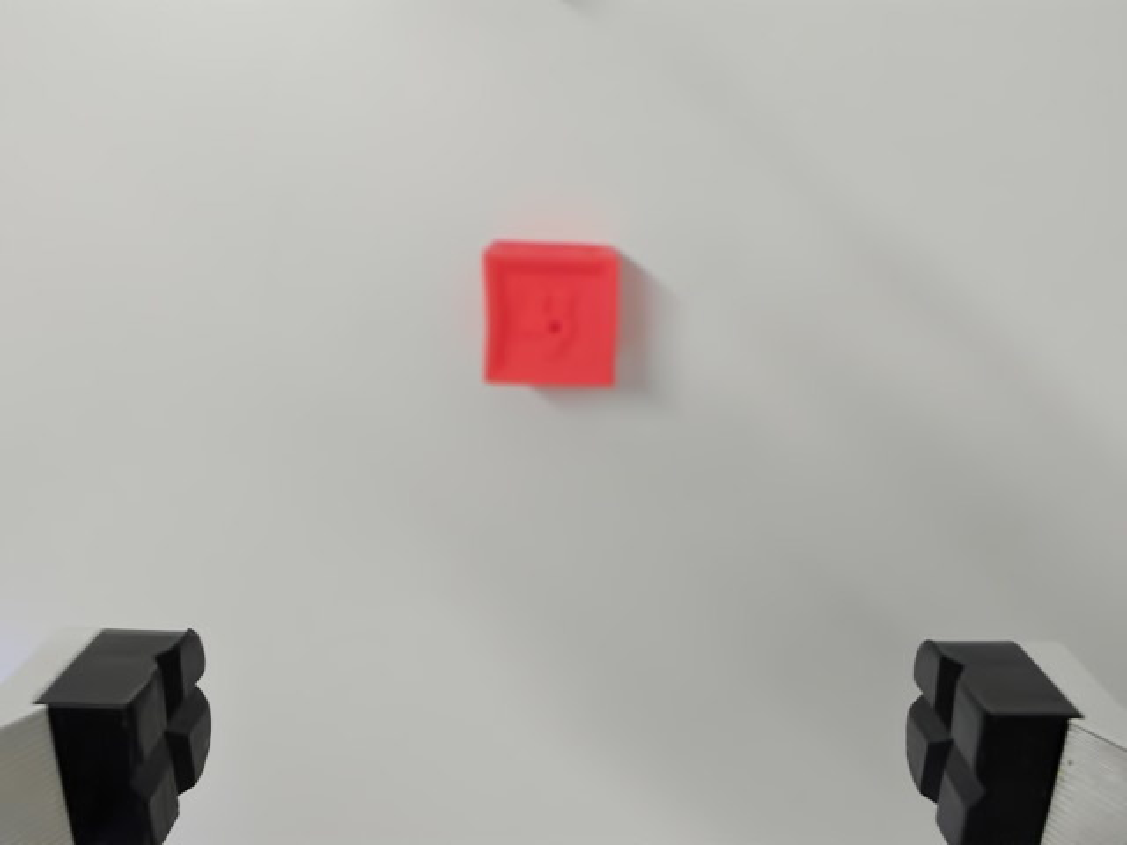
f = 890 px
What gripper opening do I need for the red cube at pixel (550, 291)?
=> ~5.2 cm
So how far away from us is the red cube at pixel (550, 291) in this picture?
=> ~35.7 cm
